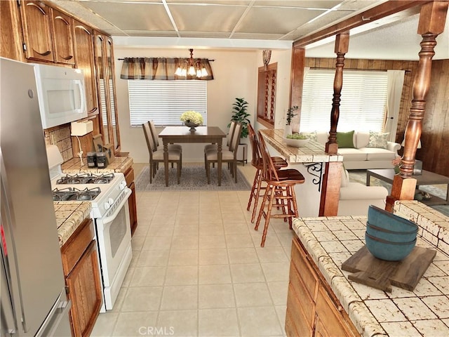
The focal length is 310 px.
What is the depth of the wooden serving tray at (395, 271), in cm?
118.0
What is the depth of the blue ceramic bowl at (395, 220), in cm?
118.9
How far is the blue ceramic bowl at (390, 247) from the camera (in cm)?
119.8
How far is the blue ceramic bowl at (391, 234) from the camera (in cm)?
117.5
